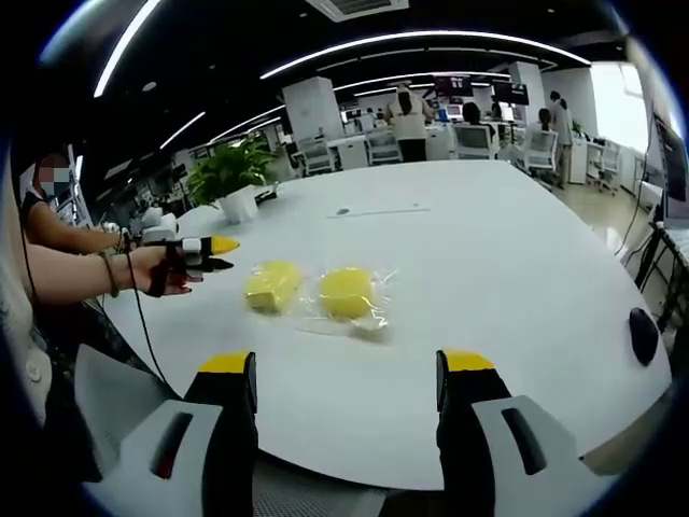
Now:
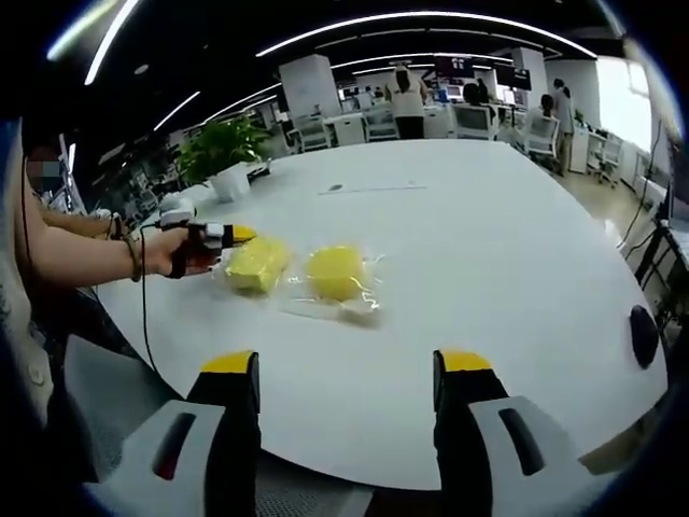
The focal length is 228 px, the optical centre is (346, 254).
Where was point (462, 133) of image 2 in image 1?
[463, 152]
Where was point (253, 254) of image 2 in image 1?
[265, 276]
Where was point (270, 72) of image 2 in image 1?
[274, 94]
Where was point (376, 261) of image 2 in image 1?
[384, 280]
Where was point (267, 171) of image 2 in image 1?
[274, 195]
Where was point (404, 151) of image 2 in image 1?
[407, 174]
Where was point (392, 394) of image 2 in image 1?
[402, 402]
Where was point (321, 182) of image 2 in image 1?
[328, 206]
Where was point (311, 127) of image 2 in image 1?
[315, 150]
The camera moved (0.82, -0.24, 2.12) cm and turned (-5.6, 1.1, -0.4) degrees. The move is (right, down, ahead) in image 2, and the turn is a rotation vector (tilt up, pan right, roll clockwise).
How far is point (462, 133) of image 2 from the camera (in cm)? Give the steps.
Match in image 1: (463, 152)
Lens distortion: too large to triangulate
Depth by eye ≈ 205.0 cm
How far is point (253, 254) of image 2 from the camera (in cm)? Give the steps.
Match in image 1: (265, 276)
Lens distortion: small
With the camera's turn undone = (265, 276) rotated by (5.6, -1.1, 0.4) degrees = (260, 253)
Shift in x = 260 − 253 = 7 px, too small to triangulate
Depth by eye ≈ 36.5 cm
